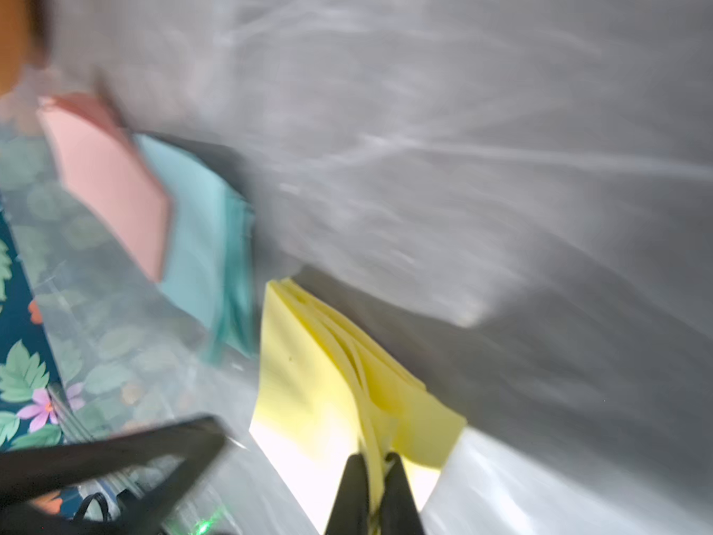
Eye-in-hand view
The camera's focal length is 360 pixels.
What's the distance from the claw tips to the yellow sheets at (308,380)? About 3.4 centimetres
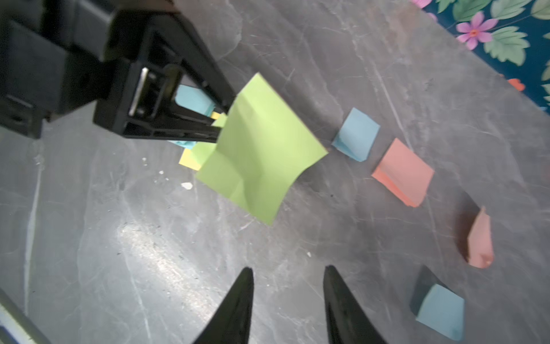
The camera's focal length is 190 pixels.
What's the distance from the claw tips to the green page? About 7.4 centimetres
